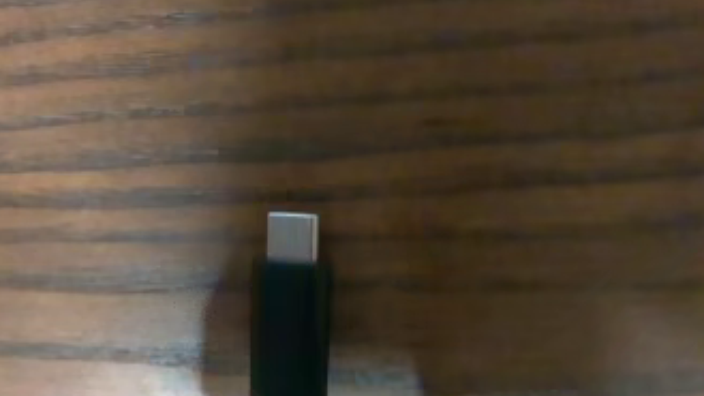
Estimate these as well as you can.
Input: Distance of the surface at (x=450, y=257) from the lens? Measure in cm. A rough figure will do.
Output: 11 cm
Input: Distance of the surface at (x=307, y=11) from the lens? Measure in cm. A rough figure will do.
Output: 10 cm
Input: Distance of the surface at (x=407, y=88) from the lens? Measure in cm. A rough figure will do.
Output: 10 cm
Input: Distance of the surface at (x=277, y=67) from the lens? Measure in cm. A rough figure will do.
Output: 11 cm
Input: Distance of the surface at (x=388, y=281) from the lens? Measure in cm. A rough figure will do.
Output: 11 cm
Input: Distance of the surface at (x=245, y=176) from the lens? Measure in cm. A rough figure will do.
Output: 11 cm
